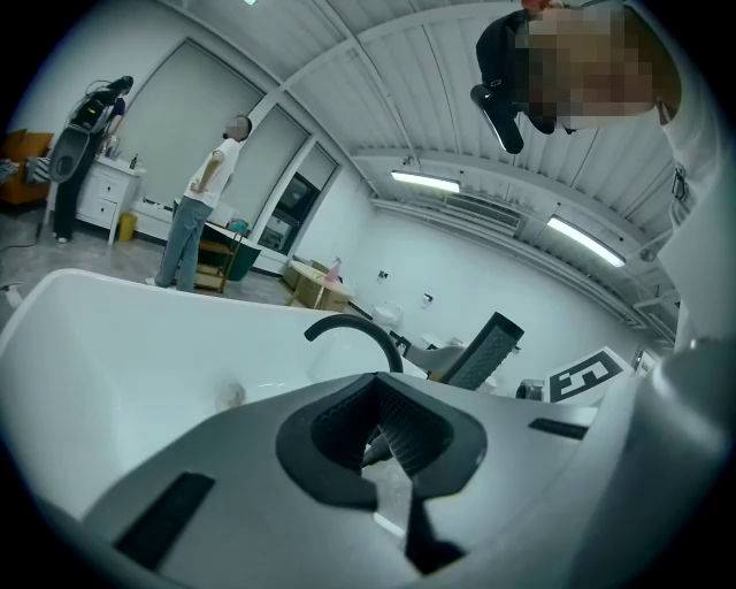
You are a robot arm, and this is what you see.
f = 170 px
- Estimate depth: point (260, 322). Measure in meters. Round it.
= 0.71
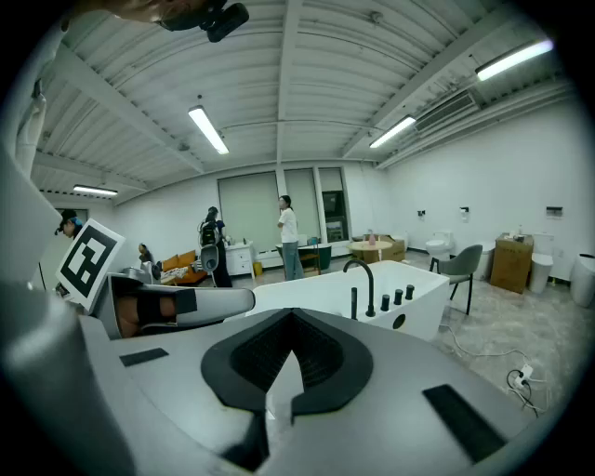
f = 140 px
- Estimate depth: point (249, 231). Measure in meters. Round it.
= 3.40
